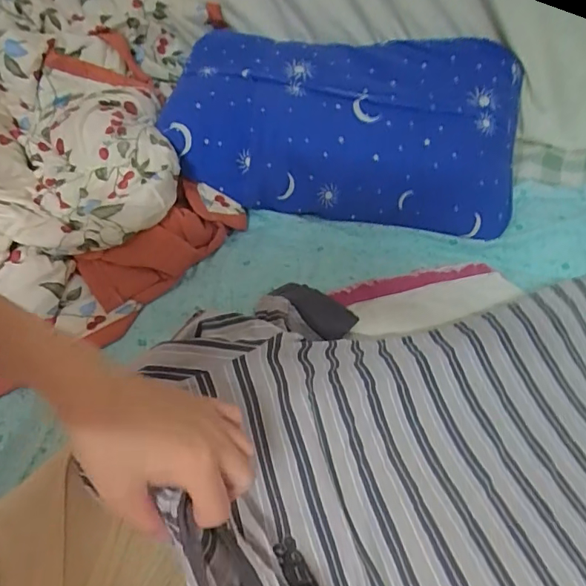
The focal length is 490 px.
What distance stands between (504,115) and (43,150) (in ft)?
2.421

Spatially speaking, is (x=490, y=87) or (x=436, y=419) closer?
(x=436, y=419)

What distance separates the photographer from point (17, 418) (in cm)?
56.1

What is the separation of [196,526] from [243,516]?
84 mm

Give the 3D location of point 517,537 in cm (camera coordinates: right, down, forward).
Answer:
(19.7, 21.4, 43.0)

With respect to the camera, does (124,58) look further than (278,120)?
Yes

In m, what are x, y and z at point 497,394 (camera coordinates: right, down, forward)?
(0.217, 0.108, 0.520)

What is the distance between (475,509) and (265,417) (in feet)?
0.683

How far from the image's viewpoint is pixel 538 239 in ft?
2.581

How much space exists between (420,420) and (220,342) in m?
0.223

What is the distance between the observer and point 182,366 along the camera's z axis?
0.446 meters

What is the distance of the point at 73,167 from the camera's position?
744 mm

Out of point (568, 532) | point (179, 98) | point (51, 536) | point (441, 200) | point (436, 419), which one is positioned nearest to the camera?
point (51, 536)

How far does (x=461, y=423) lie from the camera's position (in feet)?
1.661

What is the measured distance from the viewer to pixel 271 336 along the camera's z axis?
48.8 centimetres

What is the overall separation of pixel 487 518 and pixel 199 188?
608 mm

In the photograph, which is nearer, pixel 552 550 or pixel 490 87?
pixel 552 550

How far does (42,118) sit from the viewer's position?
0.860 meters

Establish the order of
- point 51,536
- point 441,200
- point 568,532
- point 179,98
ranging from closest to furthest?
point 51,536 → point 568,532 → point 441,200 → point 179,98

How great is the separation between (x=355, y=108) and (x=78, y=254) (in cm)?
47.4

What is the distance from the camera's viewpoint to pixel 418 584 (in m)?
0.412

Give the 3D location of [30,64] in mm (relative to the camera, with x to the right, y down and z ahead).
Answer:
(-450, -392, 842)

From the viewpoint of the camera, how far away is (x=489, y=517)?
44.1 centimetres
